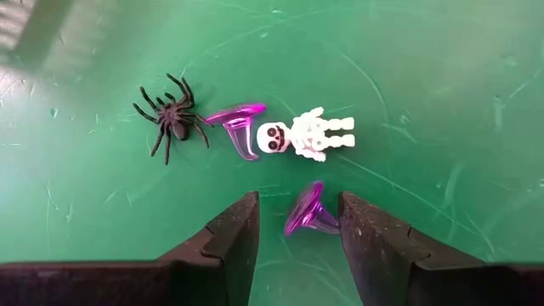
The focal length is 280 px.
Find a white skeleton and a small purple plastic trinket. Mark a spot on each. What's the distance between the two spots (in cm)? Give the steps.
White skeleton: pixel (304, 136), depth ≈ 10.2 cm
Small purple plastic trinket: pixel (310, 216), depth ≈ 10.9 cm
Offset across the image ≈ 3.1 cm
Depth offset = 10.9 - 10.2 = 0.7 cm
Total distance = √(offset across the image² + depth offset²) = √(3.1² + 0.7²) = 3.2 cm
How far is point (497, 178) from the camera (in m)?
0.099
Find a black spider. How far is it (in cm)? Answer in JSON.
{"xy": [174, 122], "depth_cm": 11.4}
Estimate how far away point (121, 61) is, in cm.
11.7
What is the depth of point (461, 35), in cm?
9.6
